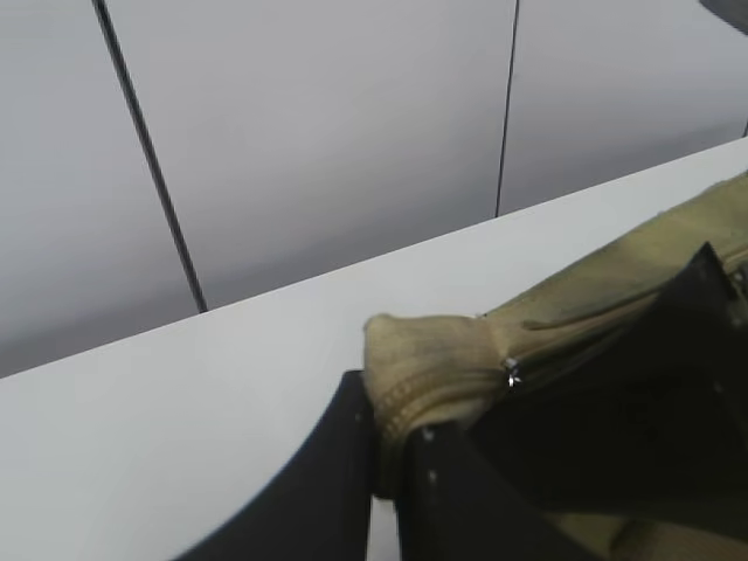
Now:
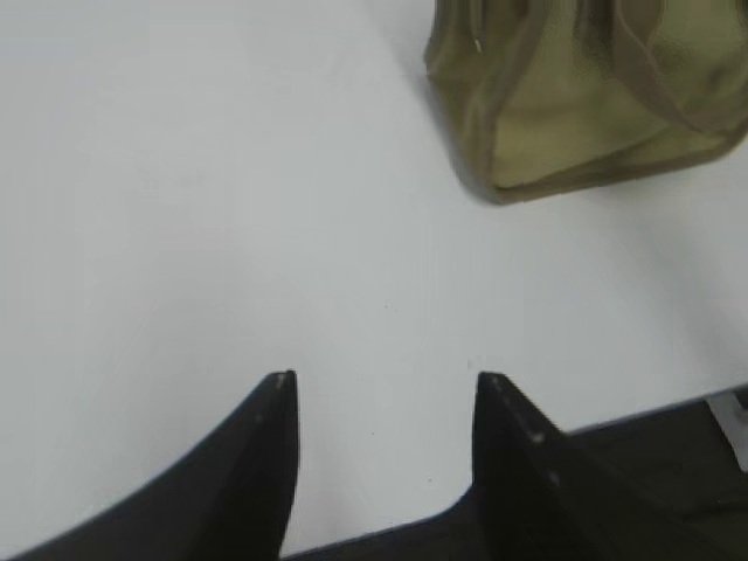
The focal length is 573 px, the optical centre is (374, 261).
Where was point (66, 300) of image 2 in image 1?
out of view
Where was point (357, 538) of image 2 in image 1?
out of view
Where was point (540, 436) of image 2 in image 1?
on the gripper
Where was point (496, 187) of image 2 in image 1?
out of view
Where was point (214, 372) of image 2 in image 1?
out of view
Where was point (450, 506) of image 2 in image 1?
out of view
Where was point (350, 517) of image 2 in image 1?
out of view
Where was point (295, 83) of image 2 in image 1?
out of view
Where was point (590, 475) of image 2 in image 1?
on the gripper
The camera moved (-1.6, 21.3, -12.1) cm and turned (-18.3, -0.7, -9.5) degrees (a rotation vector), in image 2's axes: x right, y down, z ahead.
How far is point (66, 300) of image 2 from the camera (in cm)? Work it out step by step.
Match in image 1: out of view, so can't triangulate
Estimated depth ≈ 35.0 cm
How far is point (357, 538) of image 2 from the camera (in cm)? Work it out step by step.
Match in image 1: out of view, so can't triangulate
Estimated depth ≈ 29.0 cm
